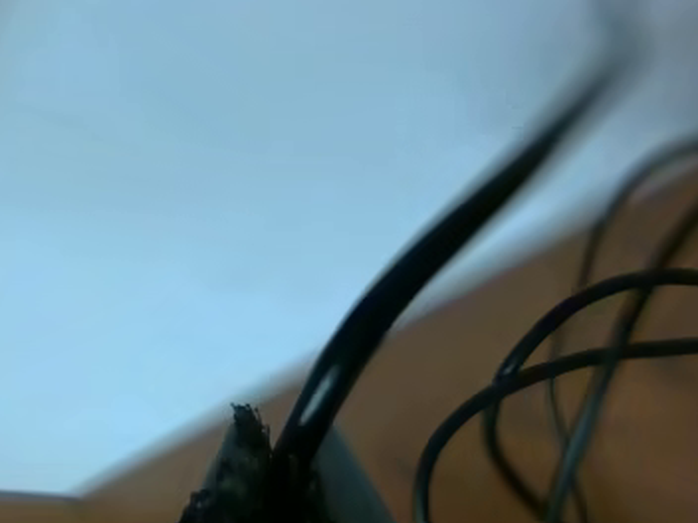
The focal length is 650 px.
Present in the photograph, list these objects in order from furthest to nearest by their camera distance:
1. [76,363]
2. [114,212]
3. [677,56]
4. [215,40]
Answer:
[76,363] > [114,212] > [677,56] > [215,40]

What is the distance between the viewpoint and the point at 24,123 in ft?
0.95

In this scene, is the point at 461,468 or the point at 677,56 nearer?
the point at 677,56

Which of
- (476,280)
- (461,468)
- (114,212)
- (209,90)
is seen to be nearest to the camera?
(209,90)

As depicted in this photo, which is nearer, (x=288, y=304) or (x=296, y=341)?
(x=288, y=304)

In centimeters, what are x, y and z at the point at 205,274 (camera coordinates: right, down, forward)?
(-9.8, 0.9, 42.7)

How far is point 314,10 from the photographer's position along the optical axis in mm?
268

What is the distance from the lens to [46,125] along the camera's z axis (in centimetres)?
29.3

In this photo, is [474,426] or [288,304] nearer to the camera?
[474,426]

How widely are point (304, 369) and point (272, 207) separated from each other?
0.25 meters

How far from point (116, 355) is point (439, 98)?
1.125 feet

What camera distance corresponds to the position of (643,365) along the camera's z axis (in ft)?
1.24

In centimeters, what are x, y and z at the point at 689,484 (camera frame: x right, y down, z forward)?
(16.8, 11.2, 35.0)

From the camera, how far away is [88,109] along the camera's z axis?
289mm

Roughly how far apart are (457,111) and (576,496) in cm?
22.7

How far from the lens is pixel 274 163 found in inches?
13.53

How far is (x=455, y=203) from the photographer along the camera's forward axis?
1.314ft

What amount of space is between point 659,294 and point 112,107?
31.1 centimetres

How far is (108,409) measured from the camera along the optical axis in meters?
0.61

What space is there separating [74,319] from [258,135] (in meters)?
0.23

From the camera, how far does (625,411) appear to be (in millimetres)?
380

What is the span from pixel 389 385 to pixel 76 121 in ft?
1.02

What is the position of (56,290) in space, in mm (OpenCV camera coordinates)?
(-199, 20, 416)
